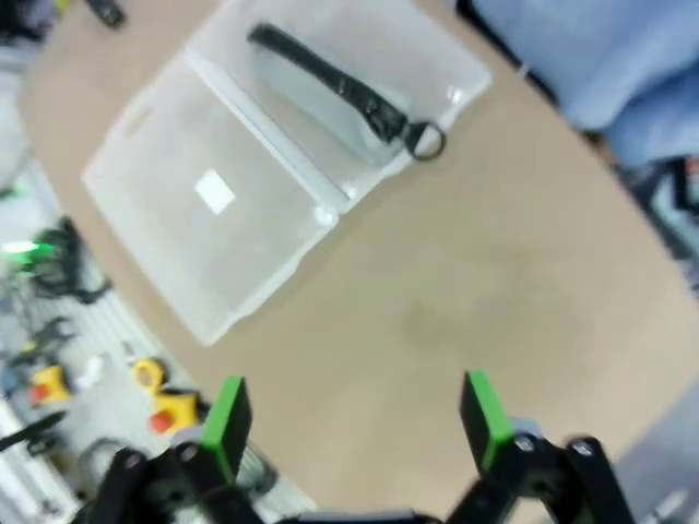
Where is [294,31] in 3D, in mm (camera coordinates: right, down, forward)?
(-72, -306, 444)

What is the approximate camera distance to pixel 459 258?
44.6 centimetres

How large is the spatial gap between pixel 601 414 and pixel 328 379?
1.219ft

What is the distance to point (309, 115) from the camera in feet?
1.491

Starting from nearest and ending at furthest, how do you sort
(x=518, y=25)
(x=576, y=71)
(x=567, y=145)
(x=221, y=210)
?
(x=576, y=71) → (x=518, y=25) → (x=567, y=145) → (x=221, y=210)

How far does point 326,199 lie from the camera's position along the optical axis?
391mm

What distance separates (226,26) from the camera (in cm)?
40.8

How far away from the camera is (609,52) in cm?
29.0

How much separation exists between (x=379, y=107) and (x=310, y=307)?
0.247 meters

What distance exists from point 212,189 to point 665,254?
597 mm

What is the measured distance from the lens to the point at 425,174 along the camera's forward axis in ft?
1.450

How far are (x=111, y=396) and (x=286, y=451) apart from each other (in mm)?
467

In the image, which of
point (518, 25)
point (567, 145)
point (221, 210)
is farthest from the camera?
point (221, 210)

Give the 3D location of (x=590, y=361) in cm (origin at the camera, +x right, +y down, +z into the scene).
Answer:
(30.4, 11.7, 43.0)

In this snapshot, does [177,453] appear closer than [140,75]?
Yes

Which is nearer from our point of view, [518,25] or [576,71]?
[576,71]

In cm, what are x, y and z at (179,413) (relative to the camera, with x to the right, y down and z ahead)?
(-30.0, 25.3, 62.4)

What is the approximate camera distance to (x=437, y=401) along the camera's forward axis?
0.466 meters

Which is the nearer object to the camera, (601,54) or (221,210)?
(601,54)

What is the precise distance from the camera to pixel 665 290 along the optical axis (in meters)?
0.403

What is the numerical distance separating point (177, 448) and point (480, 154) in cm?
42.5

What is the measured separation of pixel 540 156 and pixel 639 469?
1.604 meters

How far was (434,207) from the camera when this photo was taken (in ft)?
1.459
